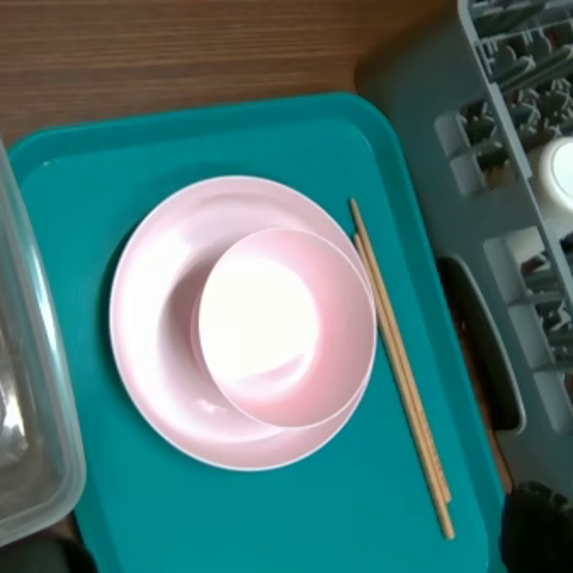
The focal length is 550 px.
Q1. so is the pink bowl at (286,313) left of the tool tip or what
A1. No

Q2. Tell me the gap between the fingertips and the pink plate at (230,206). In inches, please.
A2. 11.2in

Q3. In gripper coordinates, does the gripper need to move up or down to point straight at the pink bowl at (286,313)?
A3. Down

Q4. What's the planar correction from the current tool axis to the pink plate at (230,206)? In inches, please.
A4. Left: 0.3in; down: 1.1in

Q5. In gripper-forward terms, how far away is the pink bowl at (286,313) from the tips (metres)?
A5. 0.264m

